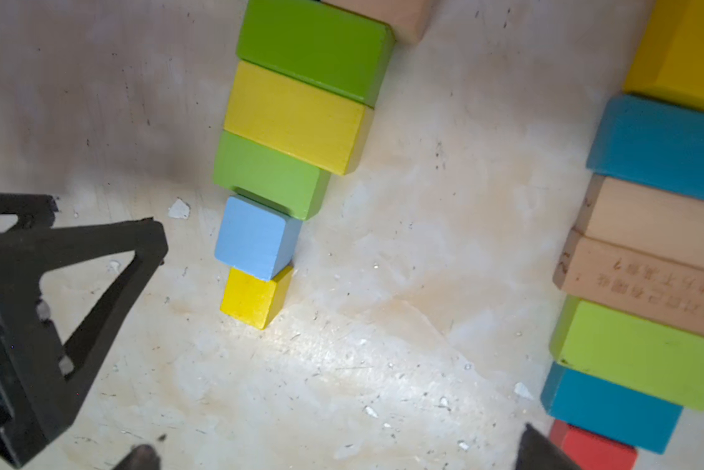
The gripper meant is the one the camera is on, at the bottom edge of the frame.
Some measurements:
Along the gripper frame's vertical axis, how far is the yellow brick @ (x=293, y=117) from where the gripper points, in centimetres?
Up 4.5 centimeters.
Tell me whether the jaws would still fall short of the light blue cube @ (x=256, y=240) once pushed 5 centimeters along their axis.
Yes.
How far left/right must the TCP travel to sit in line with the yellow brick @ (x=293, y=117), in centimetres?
Left 2.2 centimeters.
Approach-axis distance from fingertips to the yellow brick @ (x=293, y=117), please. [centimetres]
Roughly 12.1 centimeters.
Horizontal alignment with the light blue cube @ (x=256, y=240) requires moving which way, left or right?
Left.
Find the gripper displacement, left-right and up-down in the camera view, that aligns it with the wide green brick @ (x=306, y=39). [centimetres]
Left 1.6 centimeters; up 7.4 centimeters.
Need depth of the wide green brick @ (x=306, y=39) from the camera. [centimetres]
Roughly 17.7 centimeters.
